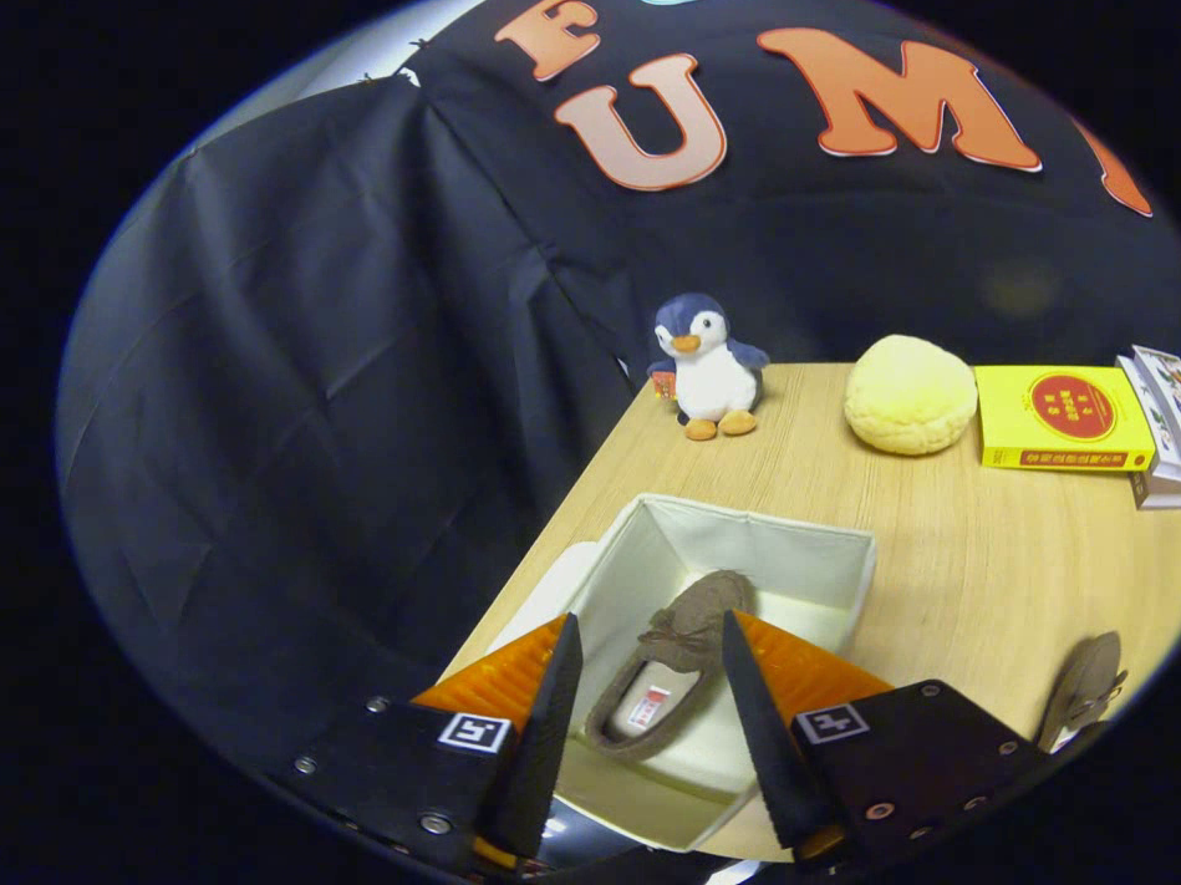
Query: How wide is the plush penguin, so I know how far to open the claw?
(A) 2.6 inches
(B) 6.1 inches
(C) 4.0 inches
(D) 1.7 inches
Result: B
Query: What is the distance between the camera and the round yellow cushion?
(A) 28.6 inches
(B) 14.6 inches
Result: B
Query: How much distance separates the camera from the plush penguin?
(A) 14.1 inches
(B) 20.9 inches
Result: B
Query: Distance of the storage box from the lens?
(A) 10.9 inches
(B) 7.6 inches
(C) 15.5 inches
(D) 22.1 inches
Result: A
